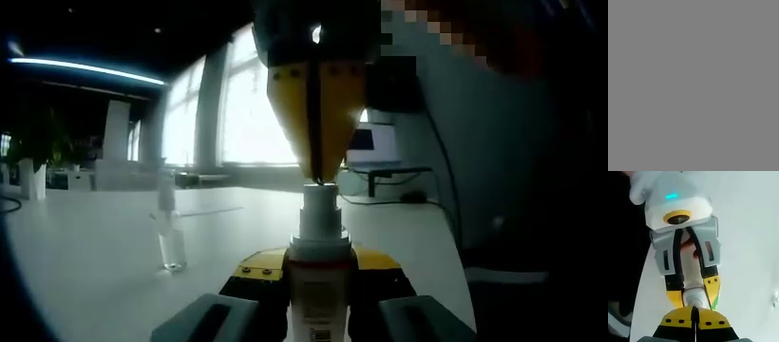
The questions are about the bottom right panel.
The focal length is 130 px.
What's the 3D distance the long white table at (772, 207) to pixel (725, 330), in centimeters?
Best guess: 27.4 cm.
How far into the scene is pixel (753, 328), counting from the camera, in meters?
I'd estimate 0.233 m.
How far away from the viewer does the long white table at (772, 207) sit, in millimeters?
Roughly 232 mm from the viewpoint.
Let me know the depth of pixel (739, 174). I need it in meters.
Somewhere near 0.231 m.
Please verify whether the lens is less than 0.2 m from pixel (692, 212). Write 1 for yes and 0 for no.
1
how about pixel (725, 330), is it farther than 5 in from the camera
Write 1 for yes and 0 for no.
0
